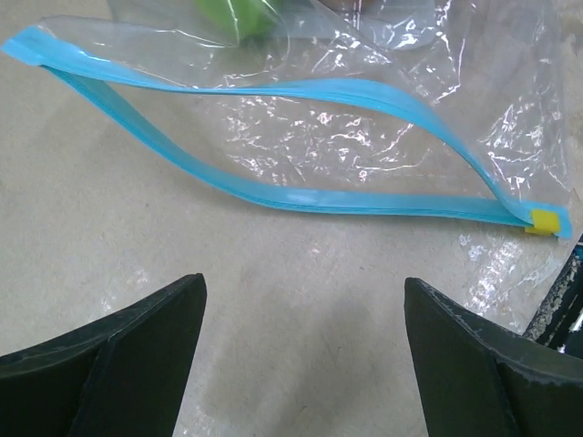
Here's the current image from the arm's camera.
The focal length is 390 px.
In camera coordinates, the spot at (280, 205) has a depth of 8 in.
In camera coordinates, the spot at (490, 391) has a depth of 3 in.
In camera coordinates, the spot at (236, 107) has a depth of 8 in.
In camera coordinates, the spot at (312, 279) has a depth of 7 in.
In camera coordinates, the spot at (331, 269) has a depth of 8 in.
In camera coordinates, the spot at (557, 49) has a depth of 8 in.
